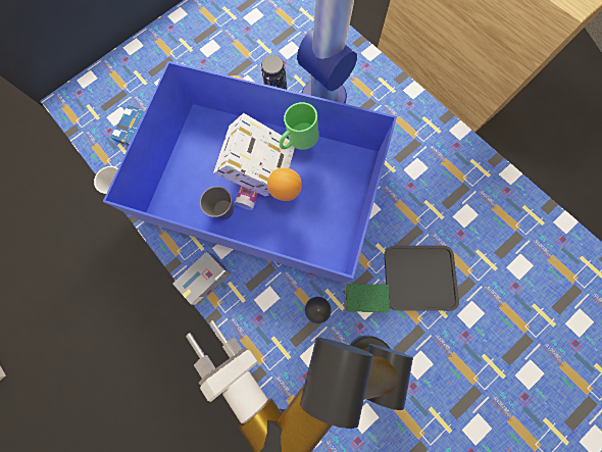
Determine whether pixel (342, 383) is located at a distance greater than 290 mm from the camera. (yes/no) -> yes
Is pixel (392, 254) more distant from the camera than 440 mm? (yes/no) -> yes
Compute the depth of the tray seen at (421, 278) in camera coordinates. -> 800 mm
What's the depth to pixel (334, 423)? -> 384 mm
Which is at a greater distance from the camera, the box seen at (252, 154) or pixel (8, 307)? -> pixel (8, 307)
